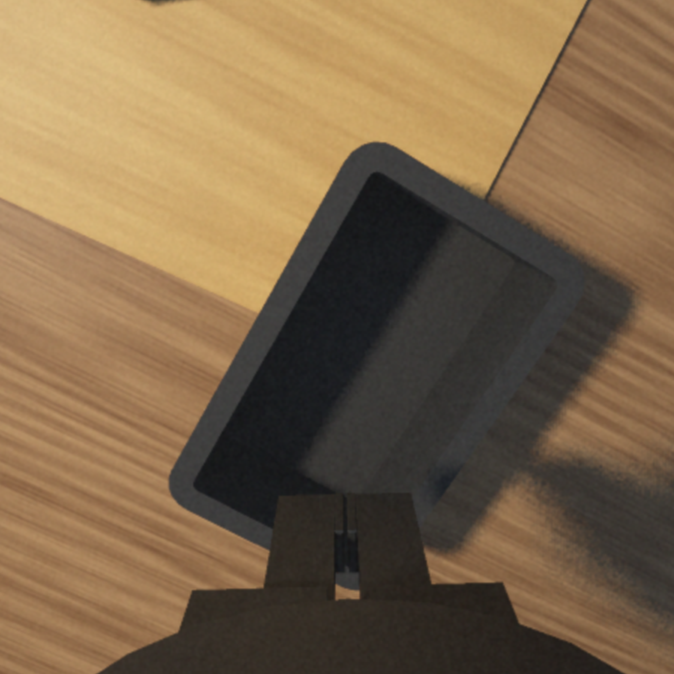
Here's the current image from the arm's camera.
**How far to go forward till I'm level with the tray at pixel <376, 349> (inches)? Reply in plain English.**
3.6 inches along the approach axis.

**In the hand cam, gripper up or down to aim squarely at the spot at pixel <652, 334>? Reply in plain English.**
Needs to go up.

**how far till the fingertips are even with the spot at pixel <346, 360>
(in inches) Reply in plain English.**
Something like 3.5 inches.

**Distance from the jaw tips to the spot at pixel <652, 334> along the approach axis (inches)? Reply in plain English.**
3.8 inches in the pointing direction.

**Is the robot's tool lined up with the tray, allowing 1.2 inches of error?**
yep

